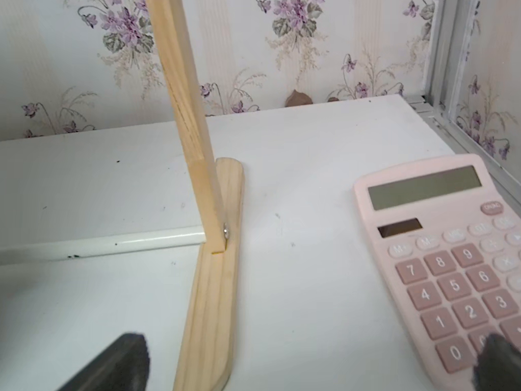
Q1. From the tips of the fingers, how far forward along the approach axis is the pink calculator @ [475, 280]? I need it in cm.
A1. 10 centimetres in the pointing direction.

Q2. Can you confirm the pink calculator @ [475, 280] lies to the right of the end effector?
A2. Yes.

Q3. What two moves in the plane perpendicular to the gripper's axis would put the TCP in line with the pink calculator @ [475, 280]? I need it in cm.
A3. Shift 11 centimetres right and 8 centimetres down.

